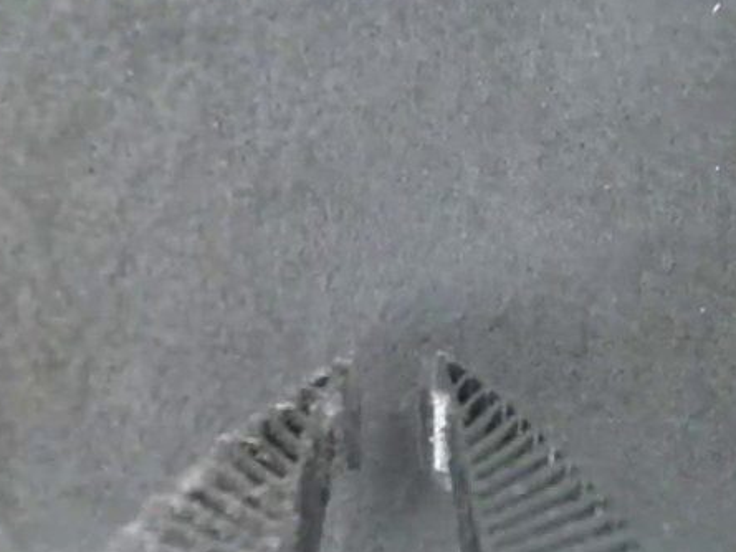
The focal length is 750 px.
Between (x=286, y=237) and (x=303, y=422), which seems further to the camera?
(x=286, y=237)

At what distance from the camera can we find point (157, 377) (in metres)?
0.139

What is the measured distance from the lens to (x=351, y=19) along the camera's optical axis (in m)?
0.141

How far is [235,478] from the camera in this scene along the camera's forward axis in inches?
3.70

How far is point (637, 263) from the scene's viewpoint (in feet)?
0.475

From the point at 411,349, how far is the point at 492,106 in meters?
0.049

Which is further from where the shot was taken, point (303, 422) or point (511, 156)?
point (511, 156)

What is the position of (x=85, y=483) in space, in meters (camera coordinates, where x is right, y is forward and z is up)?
(-0.051, 0.139, -0.037)

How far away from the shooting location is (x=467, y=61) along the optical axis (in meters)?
0.142

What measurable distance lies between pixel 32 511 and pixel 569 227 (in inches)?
4.40

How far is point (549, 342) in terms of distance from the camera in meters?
0.144

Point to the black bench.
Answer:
[394, 98]

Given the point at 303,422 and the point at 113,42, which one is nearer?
the point at 303,422

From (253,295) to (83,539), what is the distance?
0.175 feet

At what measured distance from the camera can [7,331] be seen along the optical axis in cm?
13.8

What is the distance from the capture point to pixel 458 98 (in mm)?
142

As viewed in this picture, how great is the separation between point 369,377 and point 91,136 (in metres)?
0.066

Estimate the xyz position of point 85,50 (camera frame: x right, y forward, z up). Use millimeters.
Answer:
(-50, 138, 40)
